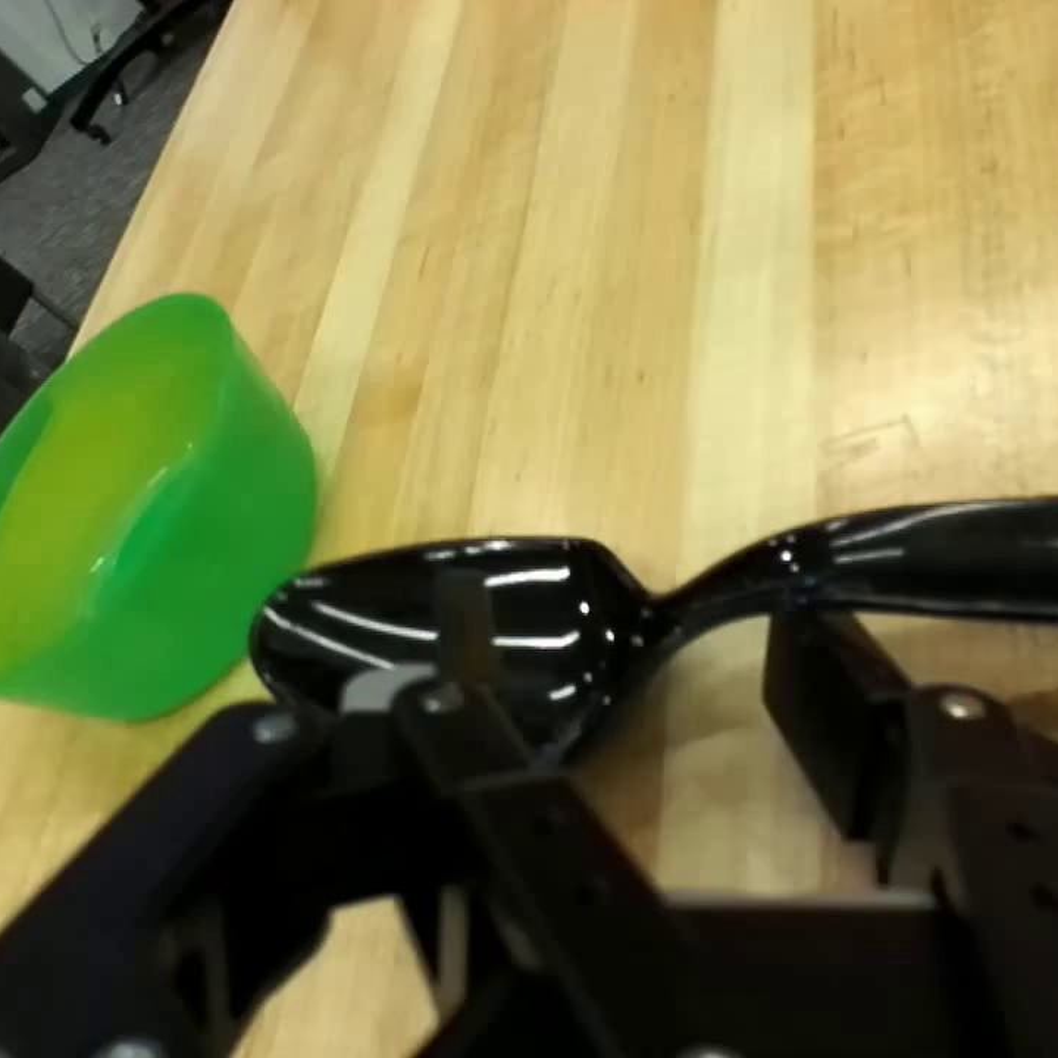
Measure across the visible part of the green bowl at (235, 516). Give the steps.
Real size: about 10.2 cm
Edge pixels: (19, 702), (249, 351)
Size in pixels = sqrt((249 - 19)^2 + (702 - 351)^2) = 420 px
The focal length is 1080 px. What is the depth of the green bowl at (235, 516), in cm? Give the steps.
Distance from the camera = focal length * real size / size in pixels = 1080 * 10.2 / 420 = 26.2 cm
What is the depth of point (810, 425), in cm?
20.1
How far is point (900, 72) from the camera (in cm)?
23.5
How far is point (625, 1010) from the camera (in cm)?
7.1
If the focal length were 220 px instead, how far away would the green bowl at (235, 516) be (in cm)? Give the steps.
Distance from the camera = focal length * real size / size in pixels = 220 * 10.2 / 420 = 5.3 cm
